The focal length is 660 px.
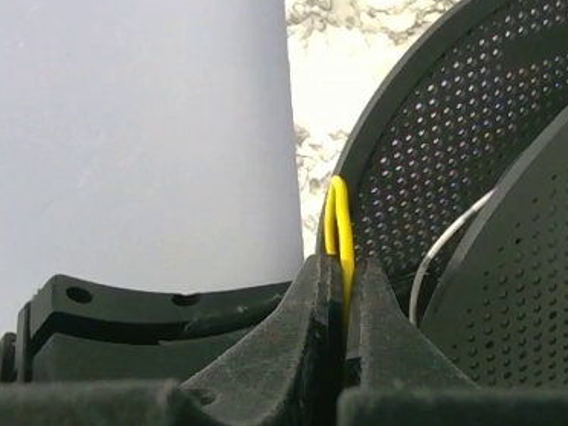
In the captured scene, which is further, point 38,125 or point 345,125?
point 38,125

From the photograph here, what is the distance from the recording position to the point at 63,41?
667 mm

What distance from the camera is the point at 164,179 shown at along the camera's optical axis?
28.13 inches

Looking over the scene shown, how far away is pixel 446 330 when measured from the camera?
15.5 cm

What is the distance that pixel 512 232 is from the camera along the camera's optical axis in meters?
0.15

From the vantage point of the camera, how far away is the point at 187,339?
0.21 m

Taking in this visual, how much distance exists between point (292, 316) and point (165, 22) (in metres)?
0.64

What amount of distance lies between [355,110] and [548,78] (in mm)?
388

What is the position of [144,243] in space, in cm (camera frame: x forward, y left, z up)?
(71.3, 14.1, -3.1)

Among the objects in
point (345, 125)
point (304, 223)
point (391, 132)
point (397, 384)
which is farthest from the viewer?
point (304, 223)

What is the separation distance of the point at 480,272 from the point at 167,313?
10.4 centimetres

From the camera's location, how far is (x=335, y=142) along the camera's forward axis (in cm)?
62.3

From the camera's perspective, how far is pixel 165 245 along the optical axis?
722 mm

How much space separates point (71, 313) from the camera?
202mm

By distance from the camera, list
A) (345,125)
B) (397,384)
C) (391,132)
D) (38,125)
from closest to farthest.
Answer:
1. (397,384)
2. (391,132)
3. (345,125)
4. (38,125)

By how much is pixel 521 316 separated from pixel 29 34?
0.61 metres

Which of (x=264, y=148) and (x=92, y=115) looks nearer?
(x=92, y=115)

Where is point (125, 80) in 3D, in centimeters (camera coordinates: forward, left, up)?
(69.1, 15.7, 13.5)

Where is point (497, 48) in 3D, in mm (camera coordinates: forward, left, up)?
(190, -64, 49)

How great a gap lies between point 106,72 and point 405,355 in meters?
0.65

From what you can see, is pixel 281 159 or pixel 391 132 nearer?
pixel 391 132

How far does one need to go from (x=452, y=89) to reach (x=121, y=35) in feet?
1.82

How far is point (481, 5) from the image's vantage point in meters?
0.18
